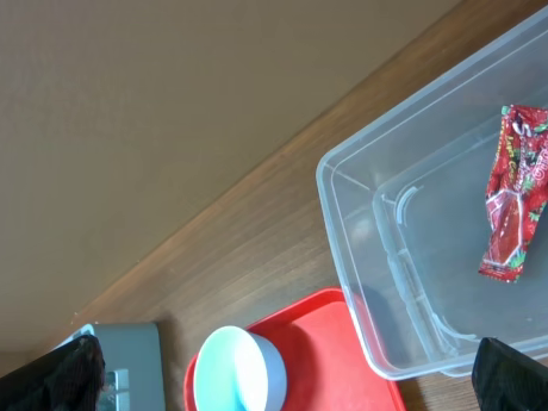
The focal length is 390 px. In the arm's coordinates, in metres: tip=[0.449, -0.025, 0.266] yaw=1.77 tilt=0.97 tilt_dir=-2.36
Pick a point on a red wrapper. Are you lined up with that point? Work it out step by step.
Red wrapper: pixel (536, 129)
Where the gripper would land if lowered vertically: (513, 349)
Offset right in the picture: about 0.048 m
Offset up in the picture: about 0.161 m
Picture right, in the arm's axes = (cos(yaw), sin(yaw)) = (cos(1.77), sin(1.77)) = (-0.198, 0.980)
Picture up, in the arm's axes = (-sin(yaw), cos(yaw)) = (-0.980, -0.198)
Move = offset right * picture right + offset up * picture up = 0.048 * (-0.198, 0.980) + 0.161 * (-0.980, -0.198) = (-0.167, 0.015) m
Goal = tip + move = (0.449, -0.025) + (-0.167, 0.015) = (0.282, -0.010) m
Distance to move = sqrt((-0.167)^2 + 0.015^2) = 0.168 m
Lined up (within 0.02 m)? 0.168 >= 0.02, so no
